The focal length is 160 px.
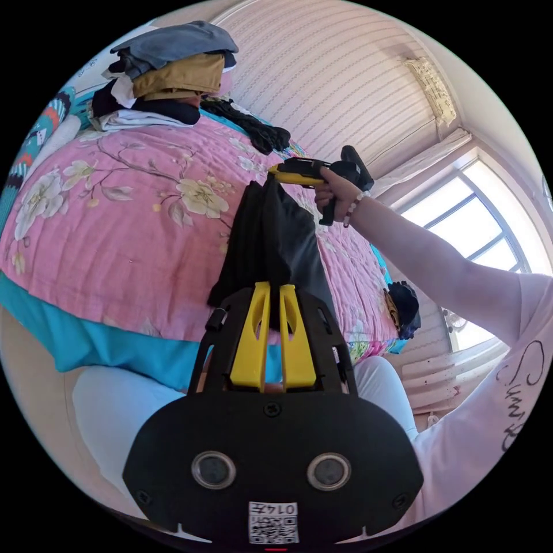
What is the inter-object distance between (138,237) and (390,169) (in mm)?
2871

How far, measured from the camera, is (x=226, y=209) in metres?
0.272

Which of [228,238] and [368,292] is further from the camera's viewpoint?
[368,292]

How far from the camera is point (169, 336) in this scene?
0.155m

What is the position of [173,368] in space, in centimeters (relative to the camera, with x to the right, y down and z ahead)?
(-13.1, 10.8, 16.0)

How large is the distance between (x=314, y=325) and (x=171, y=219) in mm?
231

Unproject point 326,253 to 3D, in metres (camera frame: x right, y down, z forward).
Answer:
(0.153, -0.091, 0.486)

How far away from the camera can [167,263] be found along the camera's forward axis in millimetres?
171

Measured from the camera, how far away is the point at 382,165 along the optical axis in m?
1.650

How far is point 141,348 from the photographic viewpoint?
0.434 feet

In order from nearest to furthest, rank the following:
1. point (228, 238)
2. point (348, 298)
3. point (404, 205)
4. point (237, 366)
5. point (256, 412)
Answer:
point (256, 412) → point (237, 366) → point (228, 238) → point (348, 298) → point (404, 205)

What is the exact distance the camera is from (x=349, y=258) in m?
0.613

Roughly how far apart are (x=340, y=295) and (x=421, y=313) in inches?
64.92

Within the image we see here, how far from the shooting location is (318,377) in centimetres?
6.2

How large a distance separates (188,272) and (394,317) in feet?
2.953

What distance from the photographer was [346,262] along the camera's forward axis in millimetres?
562

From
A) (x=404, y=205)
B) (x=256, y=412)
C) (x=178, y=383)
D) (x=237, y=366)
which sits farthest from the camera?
(x=404, y=205)

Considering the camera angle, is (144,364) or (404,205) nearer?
(144,364)

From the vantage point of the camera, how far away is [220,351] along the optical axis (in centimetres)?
7.0

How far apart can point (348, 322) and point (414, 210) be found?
2.418 m

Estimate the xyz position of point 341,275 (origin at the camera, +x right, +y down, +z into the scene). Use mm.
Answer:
(200, -23, 488)

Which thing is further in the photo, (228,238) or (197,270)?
(228,238)

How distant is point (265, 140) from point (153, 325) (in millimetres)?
834
